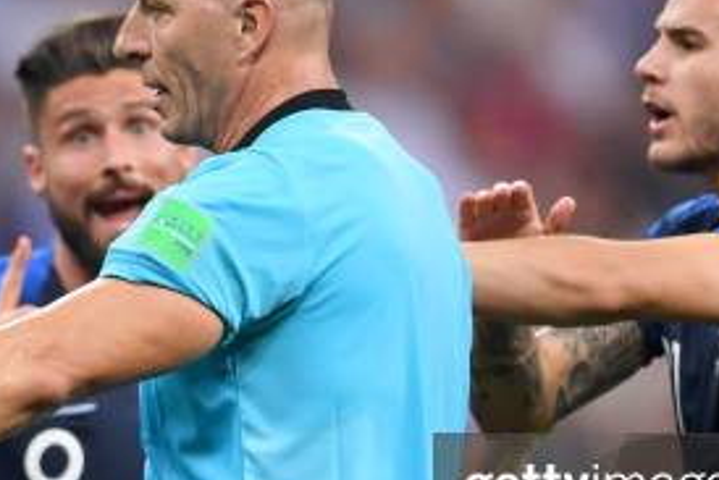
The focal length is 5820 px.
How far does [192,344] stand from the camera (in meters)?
8.49

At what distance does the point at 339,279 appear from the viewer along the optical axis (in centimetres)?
878

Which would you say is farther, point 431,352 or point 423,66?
point 423,66

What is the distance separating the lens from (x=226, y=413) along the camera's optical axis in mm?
8815

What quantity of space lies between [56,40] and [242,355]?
12.2 feet

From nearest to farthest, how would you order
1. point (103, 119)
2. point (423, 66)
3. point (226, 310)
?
point (226, 310) < point (103, 119) < point (423, 66)

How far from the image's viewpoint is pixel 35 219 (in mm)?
25099

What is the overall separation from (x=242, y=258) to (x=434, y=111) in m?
19.1

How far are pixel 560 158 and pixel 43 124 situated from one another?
15752mm

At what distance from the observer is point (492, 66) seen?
28684 millimetres

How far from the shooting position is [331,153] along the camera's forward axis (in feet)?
29.4

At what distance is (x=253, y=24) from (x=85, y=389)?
3.18ft

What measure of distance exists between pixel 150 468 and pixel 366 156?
1.98 feet

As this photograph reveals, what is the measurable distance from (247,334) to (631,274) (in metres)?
1.77

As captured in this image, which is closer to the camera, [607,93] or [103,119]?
[103,119]

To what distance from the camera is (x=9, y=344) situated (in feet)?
28.0

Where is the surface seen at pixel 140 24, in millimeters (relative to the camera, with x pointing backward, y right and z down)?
(-9409, -354, -348)

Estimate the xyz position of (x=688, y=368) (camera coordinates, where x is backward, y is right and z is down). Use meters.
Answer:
(-11.58, 0.65, 0.26)

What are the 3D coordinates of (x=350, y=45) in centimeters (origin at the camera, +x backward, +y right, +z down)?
(-2777, -4, -93)

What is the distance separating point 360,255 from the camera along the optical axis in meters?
8.83

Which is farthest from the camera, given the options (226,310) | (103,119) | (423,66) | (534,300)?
(423,66)

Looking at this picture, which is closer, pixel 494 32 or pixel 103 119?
pixel 103 119

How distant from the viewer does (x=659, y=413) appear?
22680 millimetres
